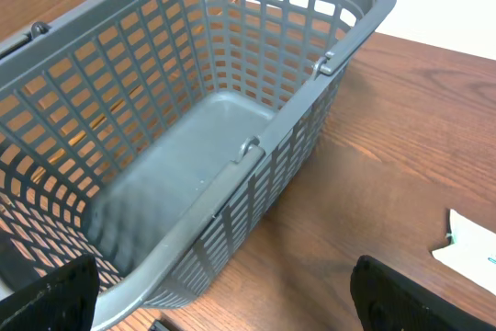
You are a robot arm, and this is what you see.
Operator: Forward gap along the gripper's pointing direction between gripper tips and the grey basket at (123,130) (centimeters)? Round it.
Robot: 36 centimeters.
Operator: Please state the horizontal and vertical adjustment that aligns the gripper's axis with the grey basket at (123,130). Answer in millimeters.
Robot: 149 millimeters left / 78 millimeters down.
